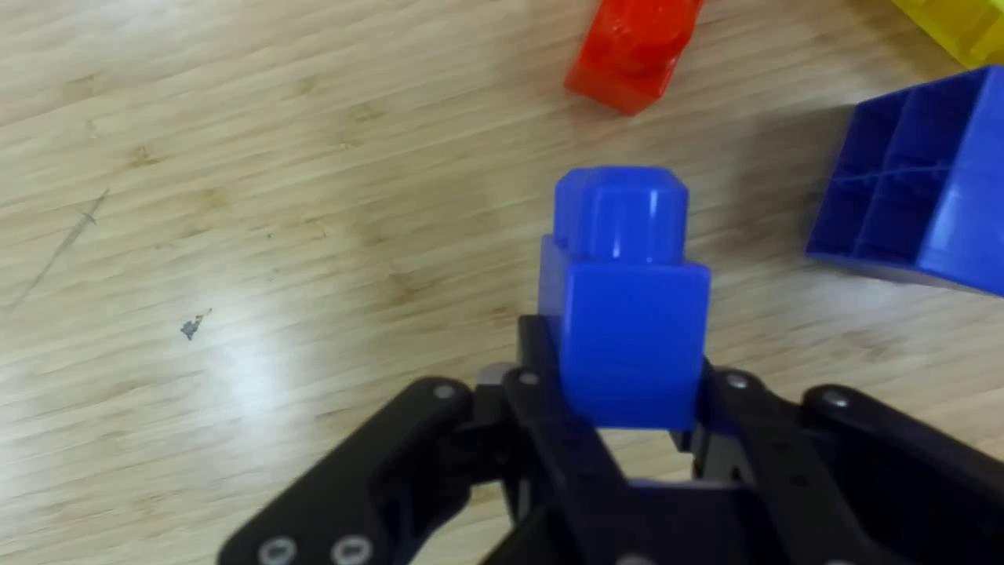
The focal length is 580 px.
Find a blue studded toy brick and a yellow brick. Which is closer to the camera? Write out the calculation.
Blue studded toy brick: pixel (634, 333), depth ≈ 13.1 cm
Yellow brick: pixel (965, 30), depth ≈ 21.1 cm
Comparison: 13.1 < 21.1
Answer: blue studded toy brick
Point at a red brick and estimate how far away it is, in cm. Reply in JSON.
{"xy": [634, 50], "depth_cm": 17.6}
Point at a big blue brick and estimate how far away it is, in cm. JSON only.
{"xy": [925, 180], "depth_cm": 18.4}
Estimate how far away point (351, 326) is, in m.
0.238
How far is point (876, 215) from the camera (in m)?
0.202
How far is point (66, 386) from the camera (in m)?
0.242
